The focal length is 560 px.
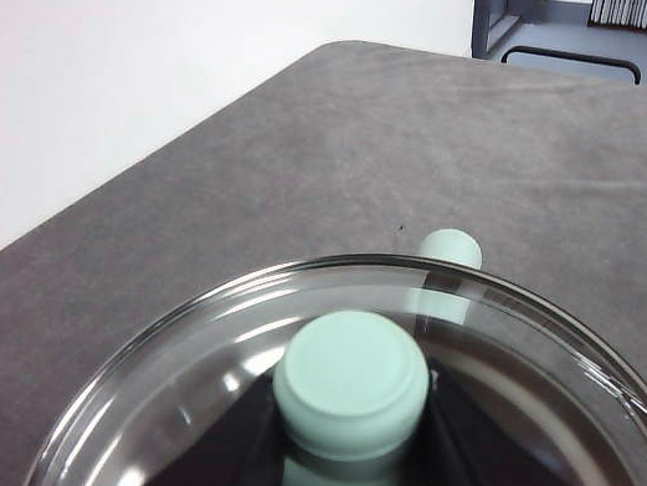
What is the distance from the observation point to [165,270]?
1.490 feet

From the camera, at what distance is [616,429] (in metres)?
0.149

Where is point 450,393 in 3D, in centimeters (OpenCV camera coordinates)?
(2.3, 2.7, 10.1)

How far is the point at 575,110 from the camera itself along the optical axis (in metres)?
0.613

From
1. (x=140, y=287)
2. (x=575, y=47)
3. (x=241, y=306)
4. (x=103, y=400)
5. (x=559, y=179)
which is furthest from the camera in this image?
(x=575, y=47)

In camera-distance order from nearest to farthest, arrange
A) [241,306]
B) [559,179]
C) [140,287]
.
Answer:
[241,306] → [140,287] → [559,179]

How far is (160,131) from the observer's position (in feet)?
1.978

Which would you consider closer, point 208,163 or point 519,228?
point 519,228

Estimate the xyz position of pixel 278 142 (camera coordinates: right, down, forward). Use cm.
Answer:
(-4.7, -10.7, 60.2)

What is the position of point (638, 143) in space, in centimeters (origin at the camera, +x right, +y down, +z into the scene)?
(31.5, -9.9, 55.2)

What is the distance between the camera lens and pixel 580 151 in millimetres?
548

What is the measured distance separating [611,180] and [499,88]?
21.2 cm

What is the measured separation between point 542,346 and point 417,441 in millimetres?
86

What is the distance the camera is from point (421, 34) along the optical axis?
108.3cm

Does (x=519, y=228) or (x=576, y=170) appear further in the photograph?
(x=576, y=170)

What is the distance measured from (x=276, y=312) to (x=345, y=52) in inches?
26.03

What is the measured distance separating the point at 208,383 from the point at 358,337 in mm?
81

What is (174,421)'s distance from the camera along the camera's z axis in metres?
0.168

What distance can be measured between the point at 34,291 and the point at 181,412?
0.330 m

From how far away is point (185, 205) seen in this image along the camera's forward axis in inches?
20.56

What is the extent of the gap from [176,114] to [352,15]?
371 millimetres

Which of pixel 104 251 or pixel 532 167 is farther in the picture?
pixel 532 167

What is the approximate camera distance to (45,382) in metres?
0.377
